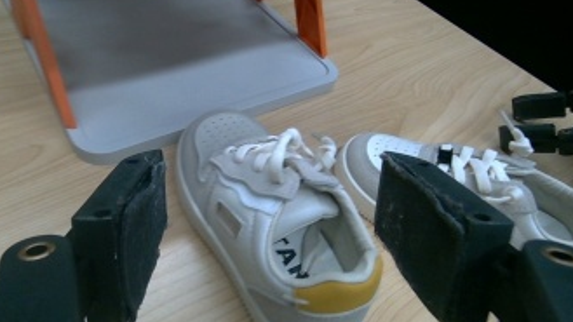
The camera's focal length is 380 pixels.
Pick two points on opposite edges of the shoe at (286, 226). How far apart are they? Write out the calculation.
Real size ≈ 7.7 cm
Opposite edges: (219, 260), (347, 196)
Size in pixels = √((347 - 219)² + (260 - 196)²) = 143 px
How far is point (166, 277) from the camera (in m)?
0.213
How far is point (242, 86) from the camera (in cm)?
31.9
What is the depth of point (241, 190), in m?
0.193
